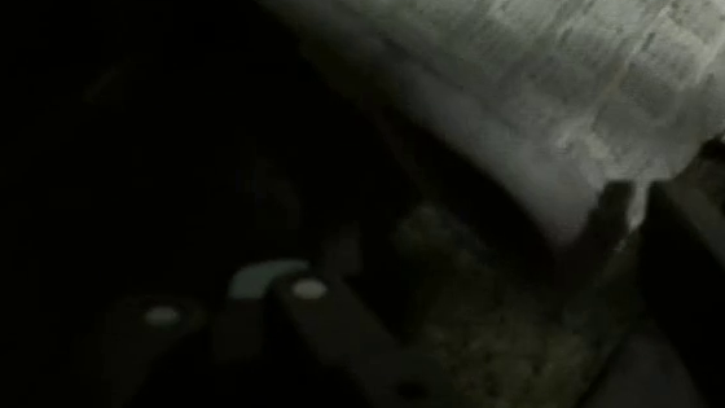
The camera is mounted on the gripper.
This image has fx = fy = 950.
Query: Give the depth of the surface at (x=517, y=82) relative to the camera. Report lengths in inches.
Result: The camera is 7.3 in from the surface at (x=517, y=82).
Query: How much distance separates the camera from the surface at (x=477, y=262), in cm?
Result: The depth is 30.8 cm.
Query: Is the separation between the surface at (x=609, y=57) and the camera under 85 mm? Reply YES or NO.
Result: NO
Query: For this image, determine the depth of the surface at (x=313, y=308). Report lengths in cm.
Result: Maybe 12.2 cm.
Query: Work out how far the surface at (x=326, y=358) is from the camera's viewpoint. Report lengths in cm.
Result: Maybe 10.5 cm.
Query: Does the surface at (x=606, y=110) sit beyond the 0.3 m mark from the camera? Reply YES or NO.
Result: NO
